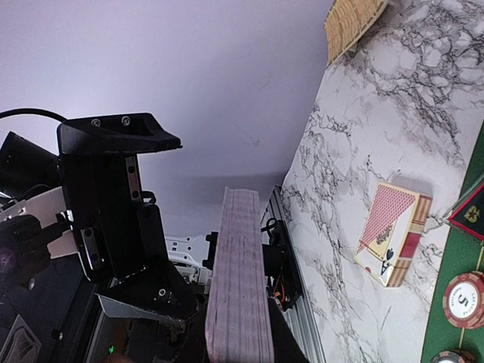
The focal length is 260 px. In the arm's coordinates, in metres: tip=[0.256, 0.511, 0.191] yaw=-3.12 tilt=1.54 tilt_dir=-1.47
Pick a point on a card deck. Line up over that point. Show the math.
Card deck: pixel (238, 280)
Where the gripper would land: (469, 307)
Error right in the image ≈ 0.031 m (measured parallel to the ground, though from here the point appears left of the landing spot)
Error up in the image ≈ -0.008 m (measured parallel to the ground, though from here the point appears above the landing spot)
Image right, in the arm's axes = (cos(yaw), sin(yaw)) = (cos(-3.12), sin(-3.12)) = (-1.000, -0.022)
Image up, in the arm's axes = (-sin(yaw), cos(yaw)) = (0.022, -1.000)
Move = error right × image right + error up × image up = 0.031 × (-1.000, -0.022) + (-0.008) × (0.022, -1.000) = (-0.031, 0.007) m
New position = tip + move = (0.256, 0.511) + (-0.031, 0.007) = (0.225, 0.518) m
Distance to move = √((-0.031)² + 0.007²) = 0.032 m
Already lined up (within 0.02 m)? 0.032 ≥ 0.02, so no
